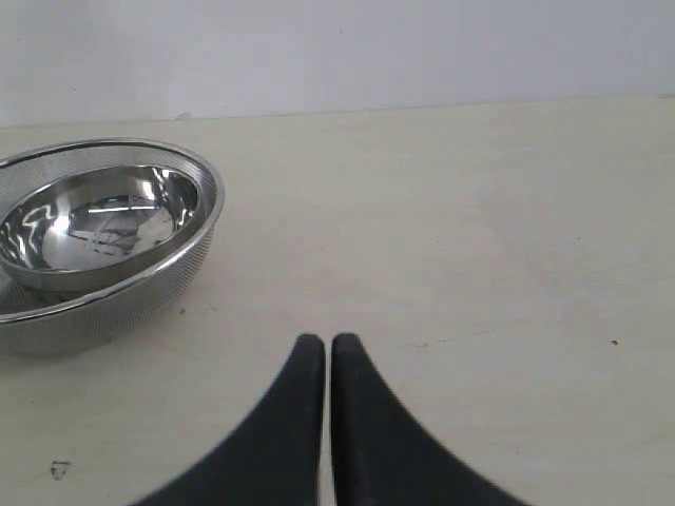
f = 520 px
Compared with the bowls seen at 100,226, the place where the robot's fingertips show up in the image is lower.
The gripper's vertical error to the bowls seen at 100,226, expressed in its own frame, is 6.7 cm down.
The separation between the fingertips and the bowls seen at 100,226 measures 33.9 cm.
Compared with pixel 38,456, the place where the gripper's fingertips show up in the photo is higher.
